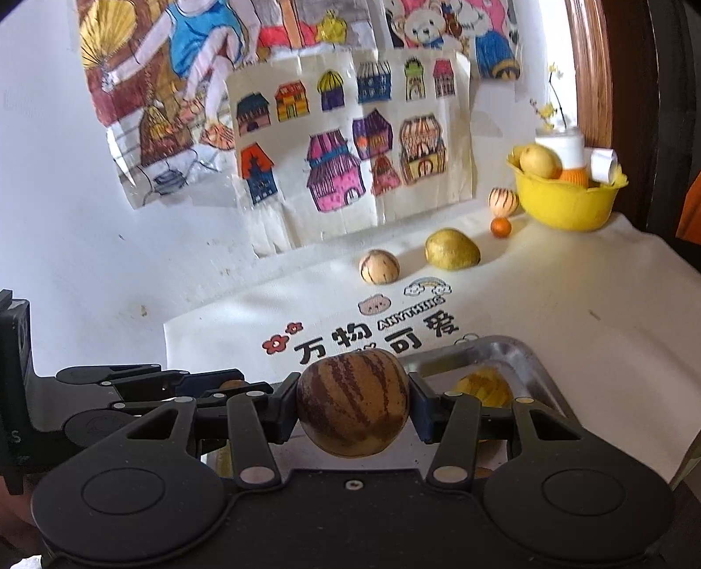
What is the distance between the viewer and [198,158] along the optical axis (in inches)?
14.44

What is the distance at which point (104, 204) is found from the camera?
0.340m

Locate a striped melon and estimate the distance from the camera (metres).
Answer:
(353,403), 0.107 metres

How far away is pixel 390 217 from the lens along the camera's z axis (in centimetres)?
48.9

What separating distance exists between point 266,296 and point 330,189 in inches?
6.79

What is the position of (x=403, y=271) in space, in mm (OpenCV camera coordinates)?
(72, -18, 442)

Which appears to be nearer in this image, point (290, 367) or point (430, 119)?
point (290, 367)

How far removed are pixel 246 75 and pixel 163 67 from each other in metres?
0.110

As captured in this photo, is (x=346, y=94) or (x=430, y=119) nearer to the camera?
(x=346, y=94)

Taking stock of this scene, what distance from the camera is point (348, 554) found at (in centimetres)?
3.6

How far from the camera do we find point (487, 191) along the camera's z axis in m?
0.543

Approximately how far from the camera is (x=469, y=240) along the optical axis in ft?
1.303

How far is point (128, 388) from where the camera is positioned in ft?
0.570

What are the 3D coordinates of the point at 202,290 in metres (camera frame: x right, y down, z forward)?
(-0.221, 0.007, 0.456)

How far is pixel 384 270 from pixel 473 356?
16.1 centimetres

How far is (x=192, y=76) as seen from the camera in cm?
30.6

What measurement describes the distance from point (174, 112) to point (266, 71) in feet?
0.406

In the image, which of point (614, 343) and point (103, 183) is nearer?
point (614, 343)
